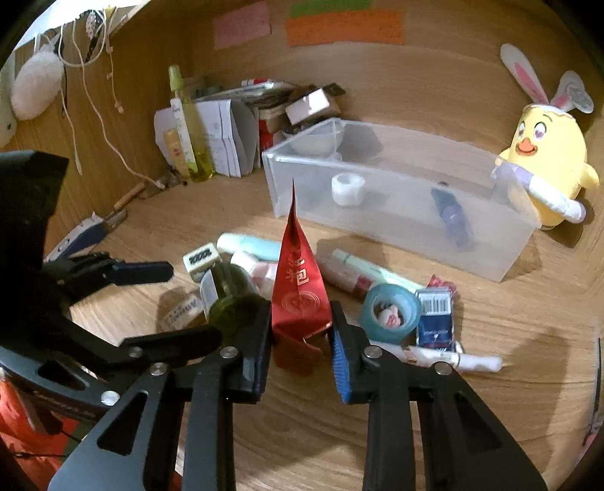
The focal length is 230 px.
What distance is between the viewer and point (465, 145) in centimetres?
21.8

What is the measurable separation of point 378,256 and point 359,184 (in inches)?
2.65

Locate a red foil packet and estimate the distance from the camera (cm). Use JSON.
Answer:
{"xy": [299, 286], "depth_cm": 10.5}

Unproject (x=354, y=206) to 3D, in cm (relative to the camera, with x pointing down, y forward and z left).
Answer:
(-4.0, 20.3, -5.1)

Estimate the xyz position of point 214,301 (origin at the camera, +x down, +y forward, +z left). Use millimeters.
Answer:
(30, 131, 50)

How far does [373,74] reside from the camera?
0.295m

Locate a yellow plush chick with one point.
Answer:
(544, 162)

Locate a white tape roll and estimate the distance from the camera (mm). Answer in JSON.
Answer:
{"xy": [347, 188], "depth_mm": 192}

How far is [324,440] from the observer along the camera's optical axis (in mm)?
100

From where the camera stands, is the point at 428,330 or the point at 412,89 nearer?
the point at 428,330

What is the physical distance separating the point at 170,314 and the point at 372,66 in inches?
17.42

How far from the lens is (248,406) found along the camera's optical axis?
0.120 m

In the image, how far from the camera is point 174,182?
0.387 metres

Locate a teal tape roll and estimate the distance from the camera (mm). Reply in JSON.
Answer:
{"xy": [389, 311], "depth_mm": 140}

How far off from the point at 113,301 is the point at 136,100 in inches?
15.80

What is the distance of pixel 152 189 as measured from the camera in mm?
391

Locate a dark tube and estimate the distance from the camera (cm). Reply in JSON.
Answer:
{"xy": [451, 215], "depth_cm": 15.2}

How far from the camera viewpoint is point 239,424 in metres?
0.111

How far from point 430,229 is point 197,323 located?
0.203 metres

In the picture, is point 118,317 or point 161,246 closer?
point 118,317

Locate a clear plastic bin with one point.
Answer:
[399, 211]

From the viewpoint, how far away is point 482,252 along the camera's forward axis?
6.01 inches

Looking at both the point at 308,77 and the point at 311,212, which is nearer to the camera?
the point at 311,212
